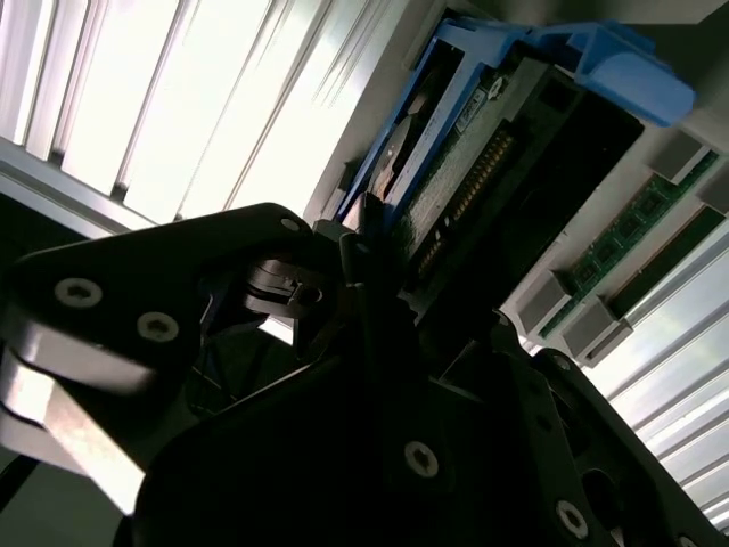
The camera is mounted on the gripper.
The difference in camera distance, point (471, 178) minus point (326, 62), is -12.5 cm.
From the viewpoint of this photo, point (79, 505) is 142.9 cm away.
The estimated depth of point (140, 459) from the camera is 6.1 cm.
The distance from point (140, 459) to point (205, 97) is 22.5 cm.
